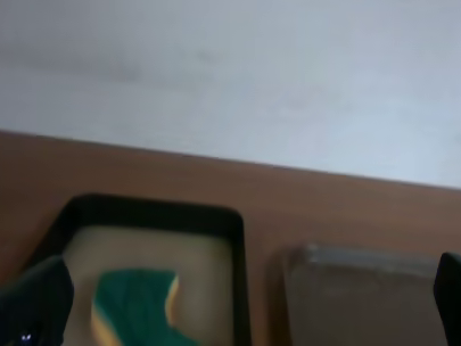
[request] Distance of the blurred sponge at (137, 302) from the lens? Report lengths in m. No need to be exact.
[reply] ~0.29 m
[request] If the gripper were to line up with the blurred sponge at (137, 302), would it shift left or right?
[reply] left
[request] Vertical misalignment, gripper frame, to the blurred sponge at (137, 302): how much and which way? Report lengths in m. No need to be exact.
[reply] 0.17 m down
